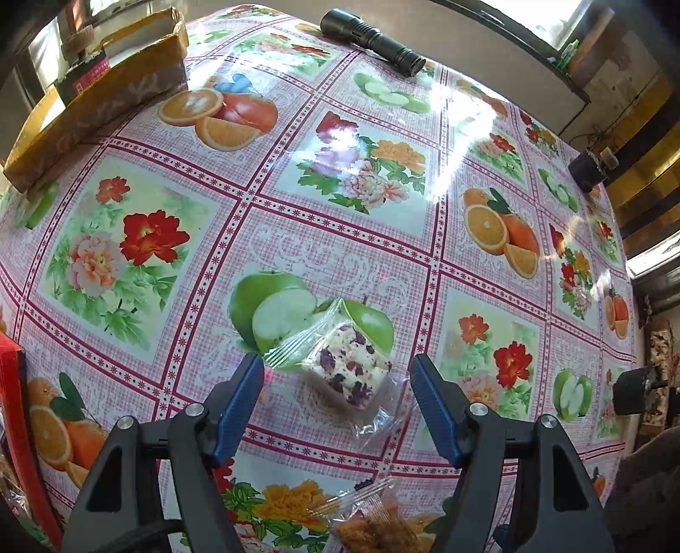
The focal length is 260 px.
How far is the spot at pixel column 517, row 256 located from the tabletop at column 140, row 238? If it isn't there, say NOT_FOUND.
About 26.1 cm
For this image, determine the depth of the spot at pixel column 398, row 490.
About 11.1 cm
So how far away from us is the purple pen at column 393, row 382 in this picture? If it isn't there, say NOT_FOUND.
NOT_FOUND
